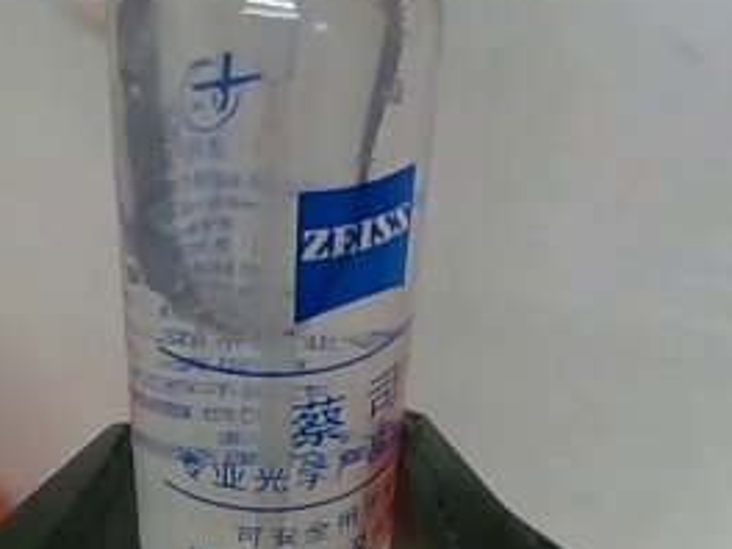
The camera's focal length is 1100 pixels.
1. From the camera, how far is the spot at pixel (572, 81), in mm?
284 millimetres
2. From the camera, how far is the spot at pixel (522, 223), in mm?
292 millimetres
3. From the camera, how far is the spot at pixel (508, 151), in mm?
290 millimetres
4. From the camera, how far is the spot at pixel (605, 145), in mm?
285 millimetres
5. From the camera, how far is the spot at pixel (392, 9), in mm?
98 millimetres
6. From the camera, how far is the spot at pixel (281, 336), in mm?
105 millimetres
